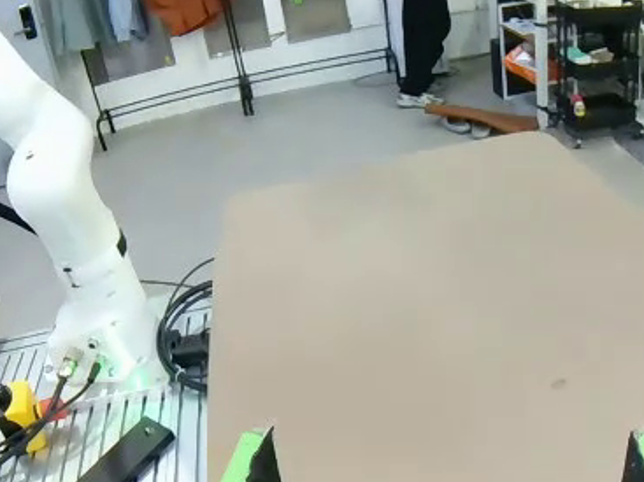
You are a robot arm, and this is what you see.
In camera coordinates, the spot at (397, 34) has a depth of 3.655m.
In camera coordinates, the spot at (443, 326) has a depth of 0.696m.
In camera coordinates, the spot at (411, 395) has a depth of 0.621m.
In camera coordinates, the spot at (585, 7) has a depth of 2.608m.
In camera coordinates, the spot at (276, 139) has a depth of 3.578m.
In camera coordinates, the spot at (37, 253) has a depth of 3.019m.
